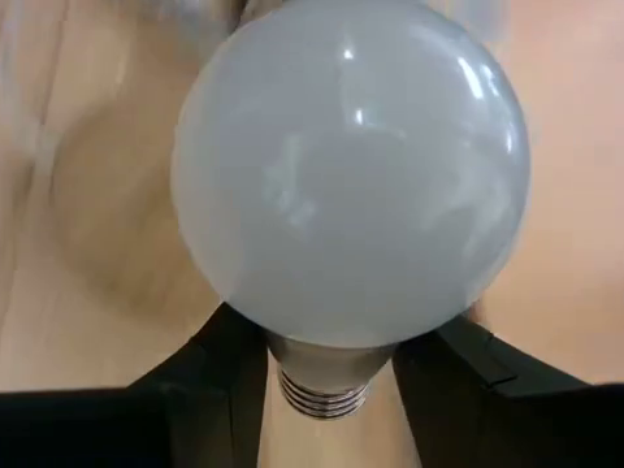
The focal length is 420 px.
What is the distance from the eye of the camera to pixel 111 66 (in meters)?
0.298

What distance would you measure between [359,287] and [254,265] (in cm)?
1.7

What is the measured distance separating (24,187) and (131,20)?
16.6 cm

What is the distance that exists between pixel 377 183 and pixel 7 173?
257 mm

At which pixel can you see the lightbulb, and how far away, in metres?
(350, 169), 0.065 metres

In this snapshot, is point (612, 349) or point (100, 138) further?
point (612, 349)

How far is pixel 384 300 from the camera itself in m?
0.069

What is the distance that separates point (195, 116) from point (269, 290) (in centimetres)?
3.2

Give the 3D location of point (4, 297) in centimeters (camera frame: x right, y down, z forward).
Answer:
(-16.0, 3.3, 21.4)

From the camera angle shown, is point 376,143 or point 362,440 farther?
point 362,440

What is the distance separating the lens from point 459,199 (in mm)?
67

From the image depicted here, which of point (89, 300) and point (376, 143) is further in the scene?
point (89, 300)

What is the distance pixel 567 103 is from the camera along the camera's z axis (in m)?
0.577

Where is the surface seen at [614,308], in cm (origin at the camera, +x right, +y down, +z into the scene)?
(31.8, 7.9, 45.0)

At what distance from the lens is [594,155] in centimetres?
55.4

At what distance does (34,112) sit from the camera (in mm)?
260

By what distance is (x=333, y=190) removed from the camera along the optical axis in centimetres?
6.5

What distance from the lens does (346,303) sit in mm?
69
